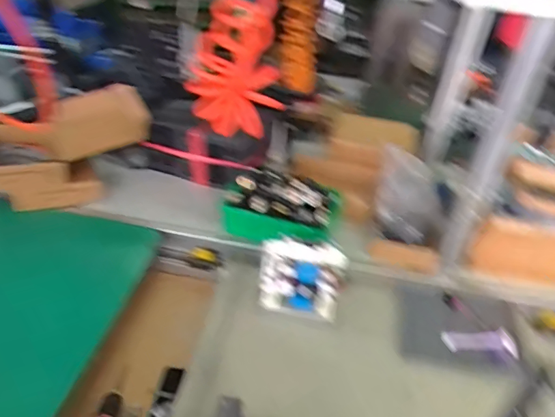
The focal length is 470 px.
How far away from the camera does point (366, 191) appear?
1.267 meters

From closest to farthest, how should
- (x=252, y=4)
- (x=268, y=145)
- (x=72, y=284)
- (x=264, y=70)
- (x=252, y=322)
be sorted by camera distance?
(x=252, y=4), (x=264, y=70), (x=252, y=322), (x=72, y=284), (x=268, y=145)

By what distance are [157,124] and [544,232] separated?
828 millimetres

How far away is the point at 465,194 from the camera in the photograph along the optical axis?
0.878 metres

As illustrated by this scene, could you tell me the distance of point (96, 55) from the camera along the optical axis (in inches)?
55.33

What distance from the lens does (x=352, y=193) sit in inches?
49.96

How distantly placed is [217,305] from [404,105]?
0.992 meters

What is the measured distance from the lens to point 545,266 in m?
0.955

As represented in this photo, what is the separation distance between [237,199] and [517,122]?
539 mm

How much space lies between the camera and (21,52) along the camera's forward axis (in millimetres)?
1232

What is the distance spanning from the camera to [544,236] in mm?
914

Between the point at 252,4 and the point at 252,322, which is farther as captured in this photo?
the point at 252,322

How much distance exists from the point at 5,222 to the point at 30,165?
12.2 centimetres

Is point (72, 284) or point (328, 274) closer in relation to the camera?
point (328, 274)

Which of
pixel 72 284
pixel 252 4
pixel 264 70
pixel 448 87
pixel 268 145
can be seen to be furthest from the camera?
pixel 448 87

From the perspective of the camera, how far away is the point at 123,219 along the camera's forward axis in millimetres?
998

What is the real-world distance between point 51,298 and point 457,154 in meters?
1.086

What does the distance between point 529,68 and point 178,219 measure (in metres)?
0.728

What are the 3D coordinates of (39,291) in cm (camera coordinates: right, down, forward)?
(-46.4, 16.2, 91.4)

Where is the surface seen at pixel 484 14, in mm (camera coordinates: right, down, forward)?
(482, -453, 1093)

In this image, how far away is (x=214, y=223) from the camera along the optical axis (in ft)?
3.332

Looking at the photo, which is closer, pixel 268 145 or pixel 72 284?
pixel 72 284

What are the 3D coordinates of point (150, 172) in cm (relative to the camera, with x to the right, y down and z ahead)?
(-31.0, -8.7, 114.2)
